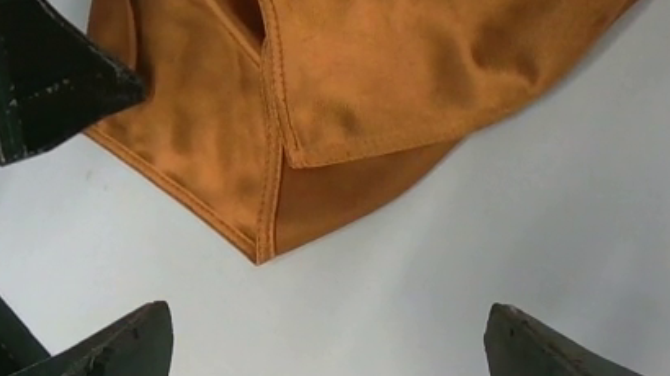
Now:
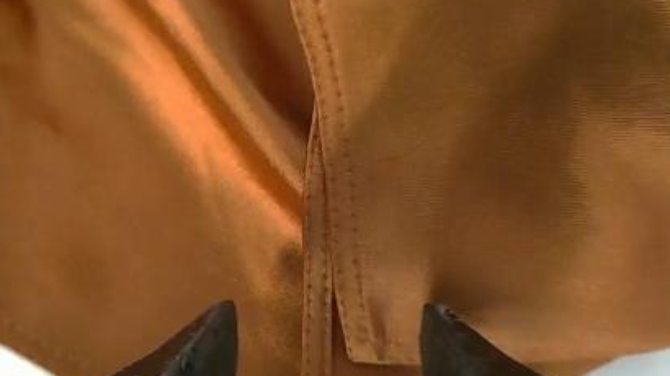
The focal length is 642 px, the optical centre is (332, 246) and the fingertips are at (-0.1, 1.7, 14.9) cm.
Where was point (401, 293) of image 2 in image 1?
[312, 121]
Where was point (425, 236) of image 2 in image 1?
[324, 84]
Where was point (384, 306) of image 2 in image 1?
[304, 130]
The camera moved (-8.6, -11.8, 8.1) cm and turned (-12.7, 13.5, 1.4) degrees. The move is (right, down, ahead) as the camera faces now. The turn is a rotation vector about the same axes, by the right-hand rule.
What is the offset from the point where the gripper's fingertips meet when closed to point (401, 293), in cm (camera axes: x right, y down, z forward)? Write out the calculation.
Match in image 1: (312, 121)
Lens distortion: small
Corrected for the turn = (312, 121) rotated by (12.7, -13.5, -1.4) degrees = (143, -42)
Shift in y = -42 - 293 = -335 px
Pixels from centre = -42 - 246 = -288 px
Depth = (focal length × move down - pixels from centre × move ahead) / shift = (642 × (-11.8) - (-288) × 8.1) / (-335) = (-7575.6 - (-2332.8)) / (-335) = -5242.8 / (-335) = 15.7 cm
Right of the camera = (x - centre x) × depth / focal length = (401 - 332) × 15.7 / 642 = 1.7 cm
Down from the camera = (y - centre y) × depth / focal length = (293 - 246) × 15.7 / 642 = 1.1 cm
From the fingertips = (right, down, depth) - fingertips = (1.7, 1.1, 15.7) - (-0.1, 1.7, 14.9) = (1.8, -0.6, 0.8) cm
Is that point where the fingertips would close? maybe
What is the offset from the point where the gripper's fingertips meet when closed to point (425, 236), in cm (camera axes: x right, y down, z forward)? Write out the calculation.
Match in image 1: (324, 84)
Lens distortion: small
Corrected for the turn = (324, 84) rotated by (12.7, -13.5, -1.4) degrees = (155, -86)
Shift in y = -86 - 236 = -322 px
Pixels from centre = -86 - 246 = -332 px
Depth = (focal length × move down - pixels from centre × move ahead) / shift = (642 × (-11.8) - (-332) × 8.1) / (-322) = (-7575.6 - (-2689.2)) / (-322) = -4886.4 / (-322) = 15.2 cm
Right of the camera = (x - centre x) × depth / focal length = (425 - 332) × 15.2 / 642 = 2.2 cm
Down from the camera = (y - centre y) × depth / focal length = (236 - 246) × 15.2 / 642 = -0.2 cm
From the fingertips = (right, down, depth) - fingertips = (2.2, -0.2, 15.2) - (-0.1, 1.7, 14.9) = (2.3, -1.9, 0.3) cm
Is that point where the fingertips would close? no
